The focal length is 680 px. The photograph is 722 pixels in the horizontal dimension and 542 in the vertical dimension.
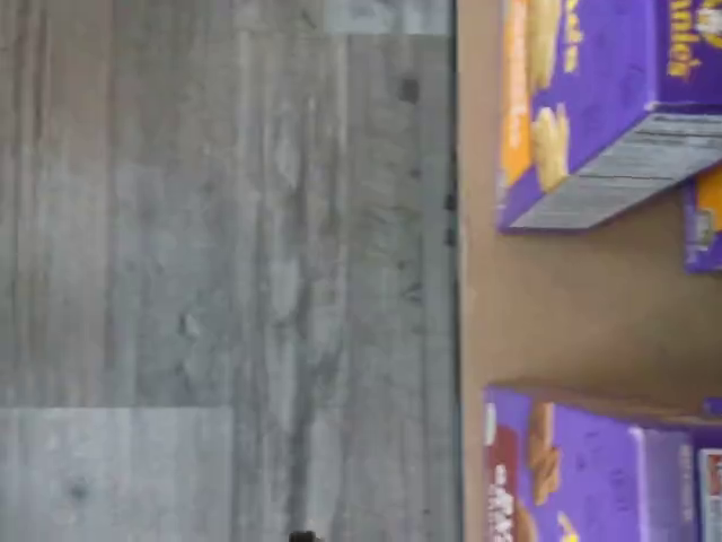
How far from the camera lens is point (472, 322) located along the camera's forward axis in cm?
37.9

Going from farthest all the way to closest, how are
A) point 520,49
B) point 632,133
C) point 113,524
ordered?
1. point 113,524
2. point 520,49
3. point 632,133

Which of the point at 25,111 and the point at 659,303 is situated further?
the point at 25,111

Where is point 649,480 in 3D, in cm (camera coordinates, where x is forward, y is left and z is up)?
(17.2, -7.0, -4.9)

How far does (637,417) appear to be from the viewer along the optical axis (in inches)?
7.71

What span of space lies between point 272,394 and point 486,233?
0.173 m

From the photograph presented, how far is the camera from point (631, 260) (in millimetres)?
380

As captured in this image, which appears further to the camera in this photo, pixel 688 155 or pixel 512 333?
pixel 512 333

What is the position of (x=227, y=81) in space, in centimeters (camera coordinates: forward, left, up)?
(45.7, 9.6, 13.5)

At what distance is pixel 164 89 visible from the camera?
1.494ft

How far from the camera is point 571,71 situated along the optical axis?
0.248m

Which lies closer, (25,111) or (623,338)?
(623,338)

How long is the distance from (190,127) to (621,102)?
321 millimetres

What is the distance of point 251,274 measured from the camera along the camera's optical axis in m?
0.446

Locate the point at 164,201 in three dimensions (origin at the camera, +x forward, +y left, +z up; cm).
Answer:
(44.9, 13.6, 5.4)

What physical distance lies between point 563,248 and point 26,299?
336 mm

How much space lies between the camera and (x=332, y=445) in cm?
43.8

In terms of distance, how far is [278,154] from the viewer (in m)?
0.454

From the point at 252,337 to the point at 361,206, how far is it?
0.112 metres

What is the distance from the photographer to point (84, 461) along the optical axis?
17.05 inches

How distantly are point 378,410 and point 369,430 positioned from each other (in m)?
0.014

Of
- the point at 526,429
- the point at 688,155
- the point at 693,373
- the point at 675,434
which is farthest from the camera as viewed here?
the point at 693,373

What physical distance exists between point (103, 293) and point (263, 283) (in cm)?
10.3
